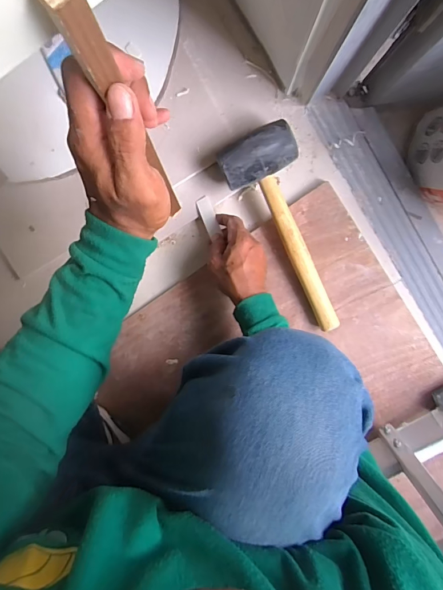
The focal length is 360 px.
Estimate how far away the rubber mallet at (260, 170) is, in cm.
57.0
